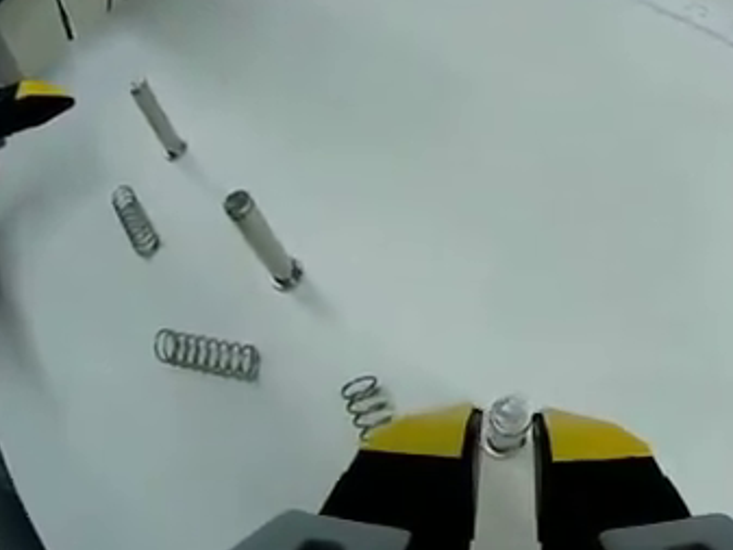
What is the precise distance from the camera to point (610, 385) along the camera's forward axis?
0.16 meters

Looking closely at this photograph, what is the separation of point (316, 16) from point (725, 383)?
14.56 inches

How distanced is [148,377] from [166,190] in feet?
0.38

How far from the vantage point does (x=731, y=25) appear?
0.25m

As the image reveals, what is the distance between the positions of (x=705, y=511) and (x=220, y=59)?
0.41 metres

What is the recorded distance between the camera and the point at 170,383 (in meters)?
0.20

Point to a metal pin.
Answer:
(505,422)

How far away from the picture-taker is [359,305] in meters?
0.20

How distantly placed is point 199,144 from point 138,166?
0.05m

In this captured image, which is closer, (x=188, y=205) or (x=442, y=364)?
(x=442, y=364)

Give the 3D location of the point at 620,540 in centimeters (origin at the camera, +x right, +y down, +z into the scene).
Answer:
(3.4, 4.1, 5.3)

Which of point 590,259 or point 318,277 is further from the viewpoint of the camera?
point 318,277

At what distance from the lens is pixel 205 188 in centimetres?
25.8

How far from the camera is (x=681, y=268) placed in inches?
6.93

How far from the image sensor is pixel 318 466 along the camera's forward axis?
17.5 centimetres

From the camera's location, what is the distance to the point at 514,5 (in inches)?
11.58

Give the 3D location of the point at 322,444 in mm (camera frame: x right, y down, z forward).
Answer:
(-21, 68, 179)

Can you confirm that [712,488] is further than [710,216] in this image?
No
